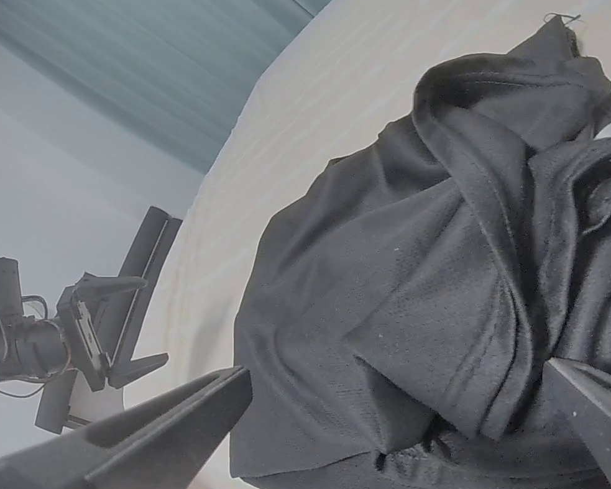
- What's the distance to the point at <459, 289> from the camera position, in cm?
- Around 11.1 centimeters.
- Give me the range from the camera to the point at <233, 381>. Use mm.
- 94 millimeters, roughly.
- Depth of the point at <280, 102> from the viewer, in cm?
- I'd estimate 68.3 centimeters.
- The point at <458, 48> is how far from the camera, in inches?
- 8.4 inches or so.
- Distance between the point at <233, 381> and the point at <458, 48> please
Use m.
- Estimated: 0.274 meters.
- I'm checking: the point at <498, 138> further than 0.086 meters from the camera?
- Yes
